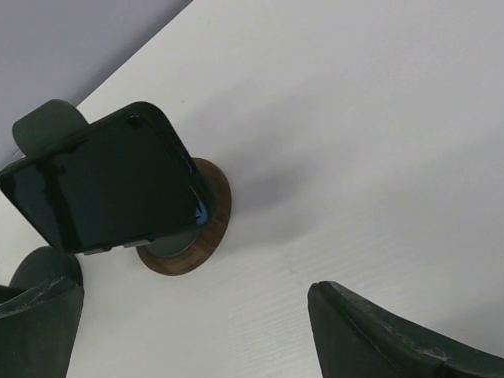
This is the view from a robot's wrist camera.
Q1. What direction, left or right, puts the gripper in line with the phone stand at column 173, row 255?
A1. left

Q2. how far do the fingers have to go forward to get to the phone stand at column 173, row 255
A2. about 113 mm

